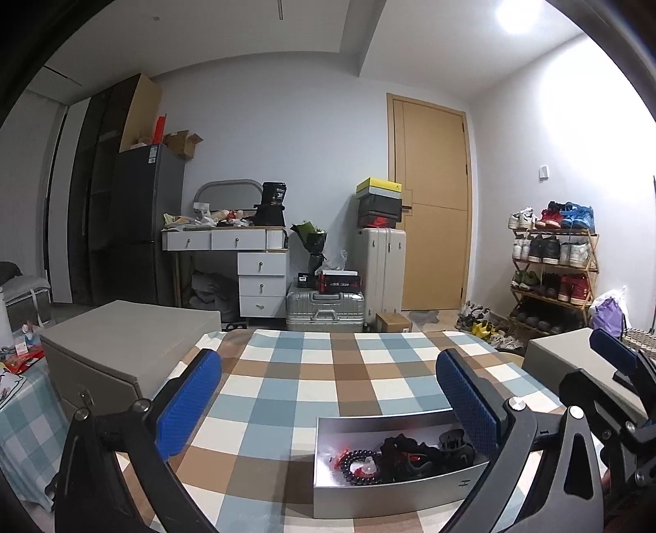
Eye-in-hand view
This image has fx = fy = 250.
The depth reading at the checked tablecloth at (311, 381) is 41.8cm.
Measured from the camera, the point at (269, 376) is 42.5cm away.
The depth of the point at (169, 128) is 180.3cm.
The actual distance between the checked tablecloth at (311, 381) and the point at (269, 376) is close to 7.7cm.
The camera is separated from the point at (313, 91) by 188.4cm.
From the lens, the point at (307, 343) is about 58.1cm away.
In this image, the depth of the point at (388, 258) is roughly 169.6cm.
